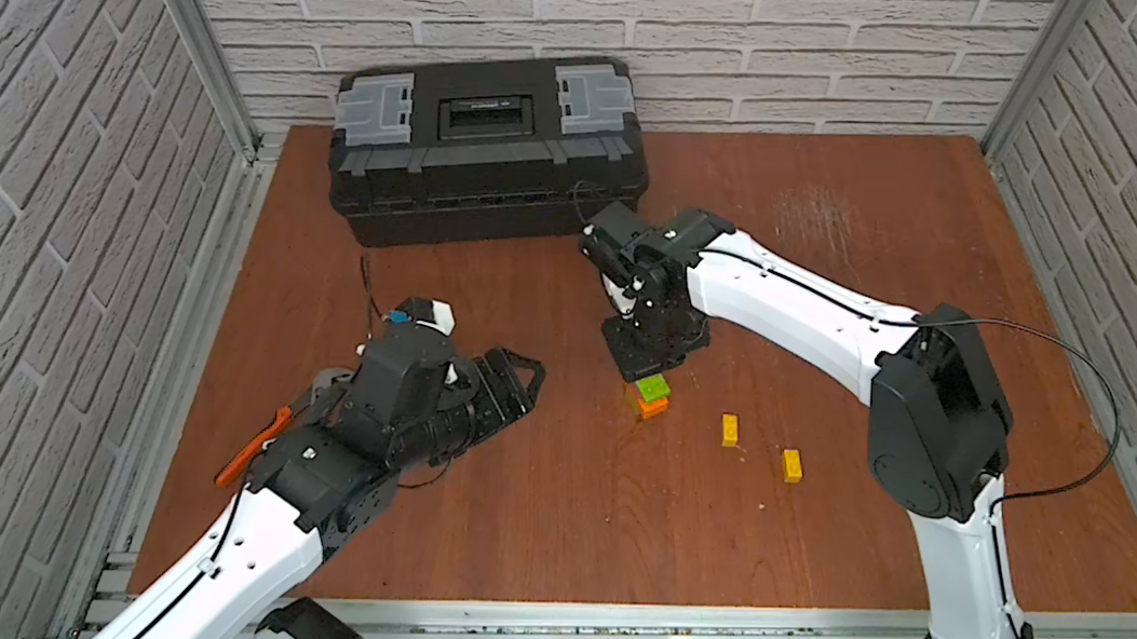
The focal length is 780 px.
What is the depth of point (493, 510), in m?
0.874
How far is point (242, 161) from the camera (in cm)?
126.2
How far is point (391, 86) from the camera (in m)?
1.036
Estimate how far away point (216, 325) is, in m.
1.024
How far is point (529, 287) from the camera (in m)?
1.055
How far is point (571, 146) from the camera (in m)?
0.993
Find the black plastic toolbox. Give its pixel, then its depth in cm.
(520, 146), 98.3 cm
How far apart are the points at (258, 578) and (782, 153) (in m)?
0.961
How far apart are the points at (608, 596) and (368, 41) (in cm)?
79.5
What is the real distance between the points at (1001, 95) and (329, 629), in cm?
114.8
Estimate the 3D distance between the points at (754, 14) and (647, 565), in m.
0.726
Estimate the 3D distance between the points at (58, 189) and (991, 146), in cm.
127.0
